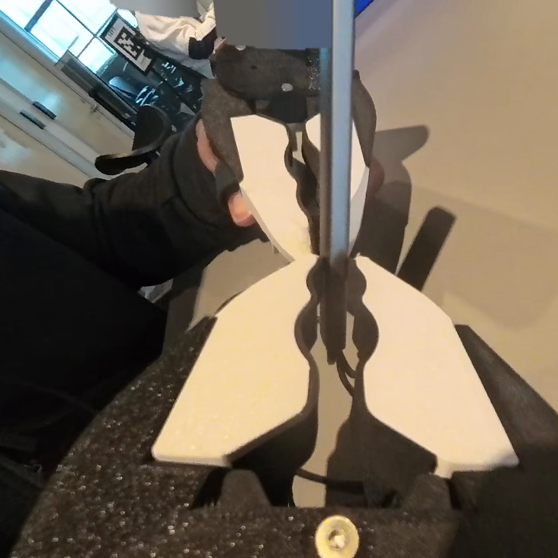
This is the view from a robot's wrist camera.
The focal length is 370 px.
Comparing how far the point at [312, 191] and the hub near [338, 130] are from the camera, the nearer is the hub near [338, 130].
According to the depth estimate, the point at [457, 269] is one hundred seventy-five millimetres from the camera.
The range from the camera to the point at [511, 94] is two hundred twelve millimetres.
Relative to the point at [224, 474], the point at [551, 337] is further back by sixty-six millimetres.
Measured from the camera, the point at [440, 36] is three hundred twelve millimetres away.
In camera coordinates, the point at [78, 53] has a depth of four thousand six hundred forty-nine millimetres.
